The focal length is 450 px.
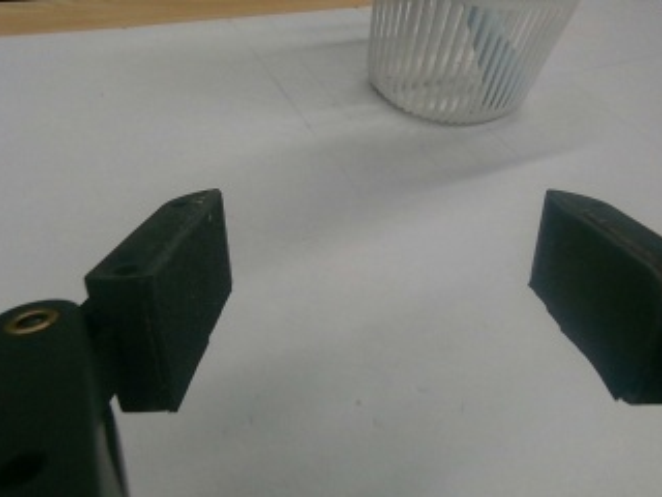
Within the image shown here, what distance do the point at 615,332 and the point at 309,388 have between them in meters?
0.125

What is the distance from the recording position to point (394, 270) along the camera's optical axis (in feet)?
0.733

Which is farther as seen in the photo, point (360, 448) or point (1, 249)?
point (1, 249)

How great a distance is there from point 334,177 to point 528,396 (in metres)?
0.154

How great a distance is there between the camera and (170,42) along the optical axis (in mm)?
338

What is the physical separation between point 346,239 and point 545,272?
0.457 feet

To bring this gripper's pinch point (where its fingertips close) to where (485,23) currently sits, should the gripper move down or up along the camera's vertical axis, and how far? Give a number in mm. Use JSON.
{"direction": "up", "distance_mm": 123}

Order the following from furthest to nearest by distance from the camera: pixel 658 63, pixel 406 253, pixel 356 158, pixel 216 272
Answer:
1. pixel 658 63
2. pixel 356 158
3. pixel 406 253
4. pixel 216 272

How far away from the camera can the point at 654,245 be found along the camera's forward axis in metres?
0.078

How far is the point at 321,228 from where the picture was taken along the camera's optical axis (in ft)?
0.773

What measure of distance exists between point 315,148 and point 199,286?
0.198 metres

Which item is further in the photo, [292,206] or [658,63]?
[658,63]

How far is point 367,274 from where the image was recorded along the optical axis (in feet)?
0.723

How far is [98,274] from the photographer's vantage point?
0.075 meters

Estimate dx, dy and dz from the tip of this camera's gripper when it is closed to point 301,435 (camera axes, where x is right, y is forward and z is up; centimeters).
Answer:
(-2.3, 6.2, -7.5)

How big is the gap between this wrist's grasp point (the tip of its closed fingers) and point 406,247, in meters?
0.130

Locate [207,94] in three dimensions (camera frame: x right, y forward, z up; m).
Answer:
(-0.080, 0.301, 0.101)

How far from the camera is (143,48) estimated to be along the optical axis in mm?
328

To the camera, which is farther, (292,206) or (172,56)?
(172,56)

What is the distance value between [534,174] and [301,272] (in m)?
0.173

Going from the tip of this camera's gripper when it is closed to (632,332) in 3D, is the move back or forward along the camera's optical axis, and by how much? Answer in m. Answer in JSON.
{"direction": "back", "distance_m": 0.031}

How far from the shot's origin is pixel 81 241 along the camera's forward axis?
216mm

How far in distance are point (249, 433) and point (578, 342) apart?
12.2 cm

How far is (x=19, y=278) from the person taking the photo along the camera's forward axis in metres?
0.200

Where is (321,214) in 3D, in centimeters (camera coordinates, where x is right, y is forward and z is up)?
(-0.5, 24.3, 1.8)

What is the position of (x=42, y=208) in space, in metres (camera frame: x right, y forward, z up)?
(-0.139, 0.226, 0.020)

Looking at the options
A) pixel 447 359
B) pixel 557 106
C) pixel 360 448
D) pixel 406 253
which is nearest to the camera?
pixel 360 448
